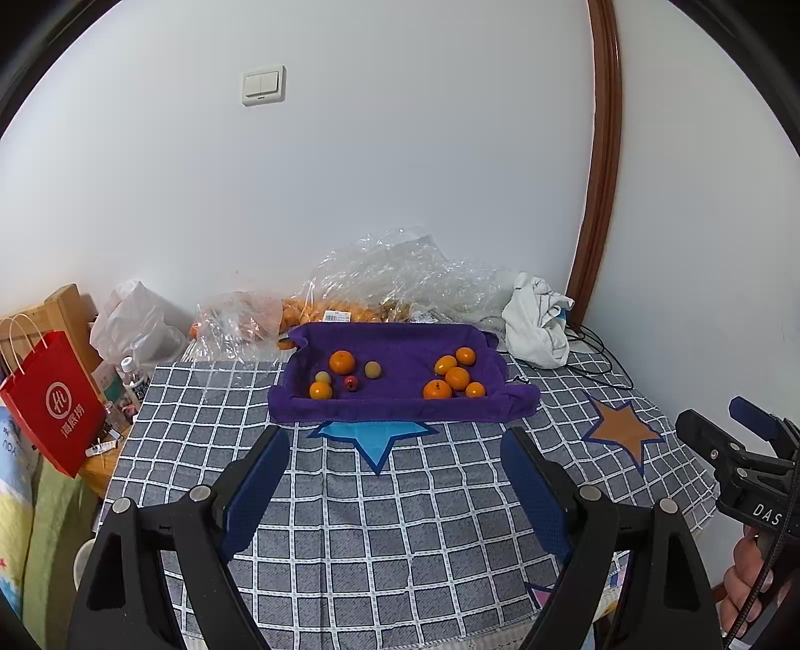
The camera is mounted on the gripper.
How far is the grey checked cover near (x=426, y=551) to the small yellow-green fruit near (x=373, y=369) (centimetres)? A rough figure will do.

About 29 cm.

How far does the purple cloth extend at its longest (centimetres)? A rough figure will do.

About 36 cm.

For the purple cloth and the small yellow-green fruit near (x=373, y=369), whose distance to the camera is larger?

The purple cloth.

